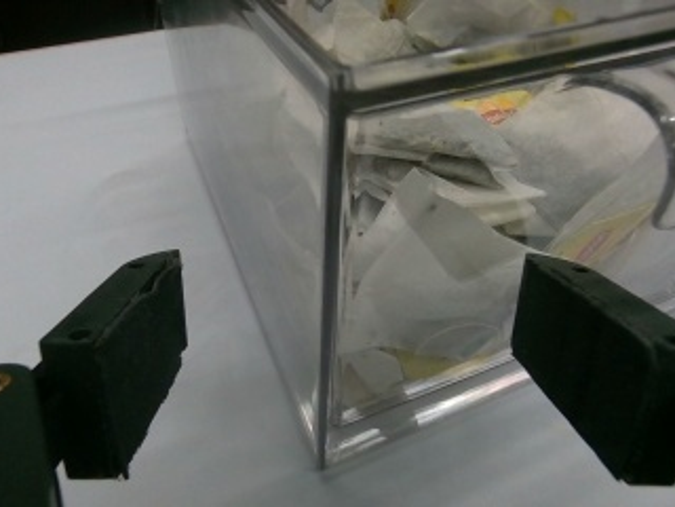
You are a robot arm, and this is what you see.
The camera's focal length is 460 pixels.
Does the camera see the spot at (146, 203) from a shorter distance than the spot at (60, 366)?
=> no
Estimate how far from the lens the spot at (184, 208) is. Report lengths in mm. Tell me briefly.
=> The spot at (184, 208) sits 203 millimetres from the camera.
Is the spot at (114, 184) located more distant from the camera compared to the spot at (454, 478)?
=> yes
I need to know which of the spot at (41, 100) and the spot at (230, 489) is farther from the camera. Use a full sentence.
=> As for the spot at (41, 100) and the spot at (230, 489), the farther away is the spot at (41, 100).
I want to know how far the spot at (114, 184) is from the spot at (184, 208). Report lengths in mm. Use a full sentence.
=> The distance of the spot at (114, 184) from the spot at (184, 208) is about 41 millimetres.
